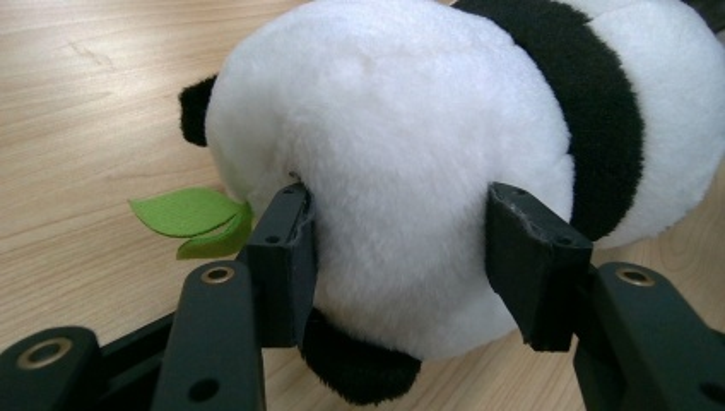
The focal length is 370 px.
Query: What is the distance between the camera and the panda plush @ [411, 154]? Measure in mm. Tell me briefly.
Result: Measured from the camera, the panda plush @ [411, 154] is 87 mm away.
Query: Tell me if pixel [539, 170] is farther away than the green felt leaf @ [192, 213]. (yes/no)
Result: No.
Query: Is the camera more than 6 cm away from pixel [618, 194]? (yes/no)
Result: Yes.
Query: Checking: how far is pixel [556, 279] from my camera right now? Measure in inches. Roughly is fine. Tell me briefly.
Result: From the viewpoint of this photo, pixel [556, 279] is 3 in away.
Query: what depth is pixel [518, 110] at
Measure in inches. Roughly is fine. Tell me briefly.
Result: Along the camera's viewing axis, pixel [518, 110] is 4 in out.
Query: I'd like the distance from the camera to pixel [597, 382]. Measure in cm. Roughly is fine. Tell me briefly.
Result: Pixel [597, 382] is at a depth of 6 cm.
